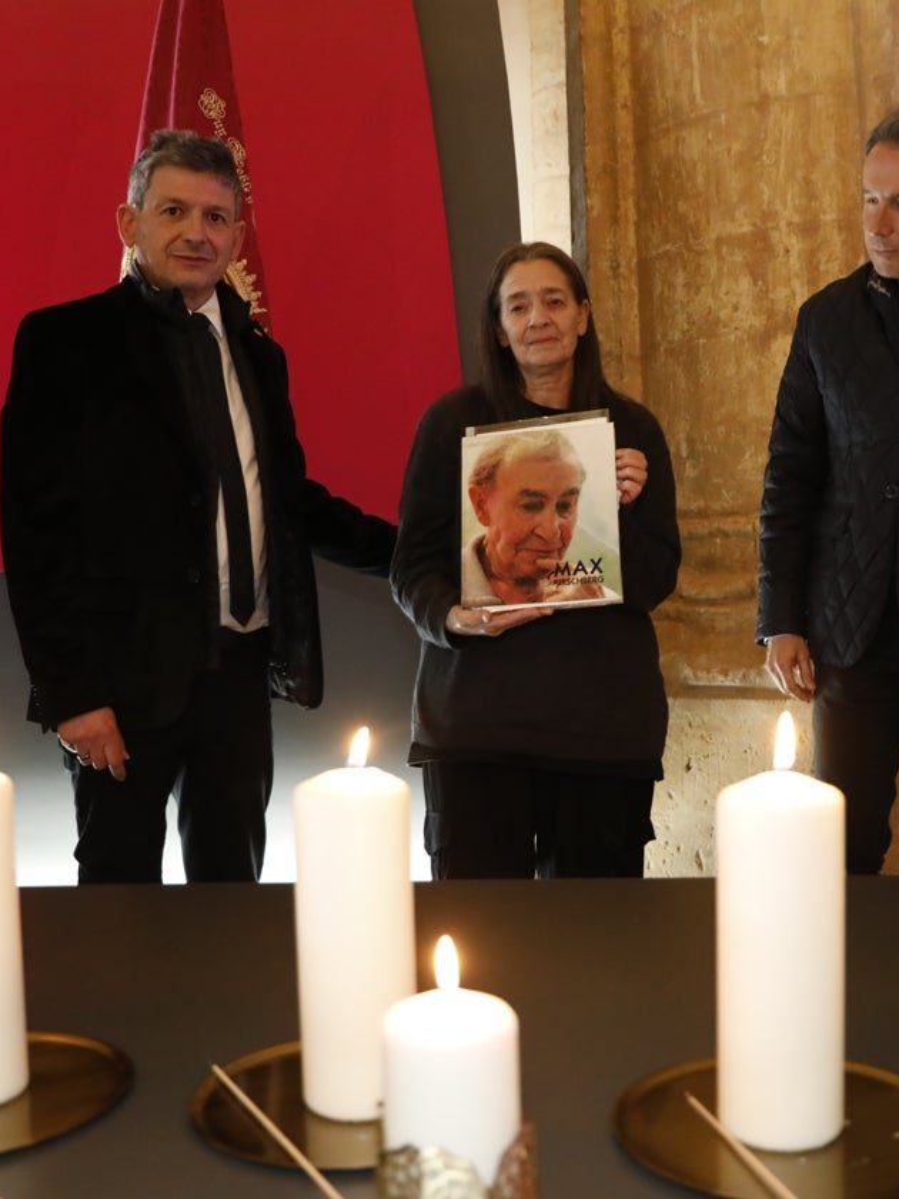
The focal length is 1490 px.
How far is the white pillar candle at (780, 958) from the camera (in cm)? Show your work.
Edges: (783, 711), (780, 1152)
Real span ~ 23.0 cm
Span in the image = sqrt((783 - 780)**2 + (1152 - 711)**2) = 441 px
Depth = focal length * real span / span in the image = 1490 * 23.0 / 441 = 77.7 cm
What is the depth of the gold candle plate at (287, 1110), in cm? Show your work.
Edges: (190, 1121), (378, 1121)
Real span ~ 10.4 cm
Span in the image = 378 - 190 = 188 px
Depth = focal length * real span / span in the image = 1490 * 10.4 / 188 = 82.4 cm
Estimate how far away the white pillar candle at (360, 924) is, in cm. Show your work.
Edges: (358, 729), (356, 1122)
Real span ~ 22.3 cm
Span in the image = sqrt((358 - 356)**2 + (1122 - 729)**2) = 393 px
Depth = focal length * real span / span in the image = 1490 * 22.3 / 393 = 84.5 cm
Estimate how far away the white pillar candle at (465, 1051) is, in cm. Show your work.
Edges: (448, 934), (448, 1198)
Real span ~ 10.0 cm
Span in the image = 1198 - 934 = 264 px
Depth = focal length * real span / span in the image = 1490 * 10.0 / 264 = 56.4 cm
